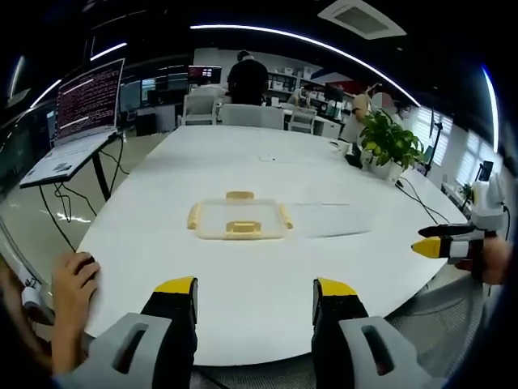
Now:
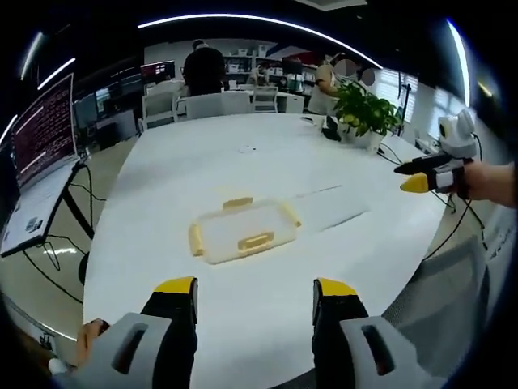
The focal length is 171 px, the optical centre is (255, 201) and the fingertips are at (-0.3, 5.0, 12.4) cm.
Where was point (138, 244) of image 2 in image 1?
[145, 211]
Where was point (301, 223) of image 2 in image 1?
[293, 226]
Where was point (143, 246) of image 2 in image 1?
[149, 214]
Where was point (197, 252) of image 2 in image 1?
[190, 225]
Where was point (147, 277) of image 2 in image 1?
[143, 240]
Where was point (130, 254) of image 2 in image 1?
[136, 217]
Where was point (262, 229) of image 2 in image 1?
[255, 222]
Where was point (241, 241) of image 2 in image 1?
[229, 223]
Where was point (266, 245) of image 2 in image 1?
[253, 234]
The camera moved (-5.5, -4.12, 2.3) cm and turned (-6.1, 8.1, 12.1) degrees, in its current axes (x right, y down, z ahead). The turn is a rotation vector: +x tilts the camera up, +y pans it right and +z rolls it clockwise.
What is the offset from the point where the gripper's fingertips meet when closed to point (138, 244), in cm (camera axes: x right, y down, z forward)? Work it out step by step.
In image 1: (145, 211)
Lens distortion: too large to triangulate
Depth by eye: about 26.8 cm
Right of the camera: about -22.6 cm
Down from the camera: about 8.4 cm
From the fingertips = (right, down, depth) - fingertips = (-22.6, 8.4, 26.8) - (-0.3, 5.0, 12.4) = (-22.3, 3.4, 14.4) cm
Between the fingers? no
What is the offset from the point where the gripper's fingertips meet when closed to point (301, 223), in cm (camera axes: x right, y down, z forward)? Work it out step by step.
In image 1: (293, 226)
Lens distortion: small
Without the rotation = (293, 226) rotated by (6.1, -8.1, -12.1) degrees = (271, 202)
Shift in x = 271 - 301 = -30 px
Pixels from centre = 271 - 255 = 16 px
Depth = (focal length * move right - pixels from centre * move ahead) / shift = (171 * (-5.5) - 16 * 2.3) / (-30) = (-940.5 - 36.8) / (-30) = -977.3 / (-30) = 32.6 cm
Right of the camera: about 9.0 cm
Down from the camera: about 4.4 cm
From the fingertips = (right, down, depth) - fingertips = (9.0, 4.4, 32.6) - (-0.3, 5.0, 12.4) = (9.3, -0.6, 20.2) cm
Between the fingers? no
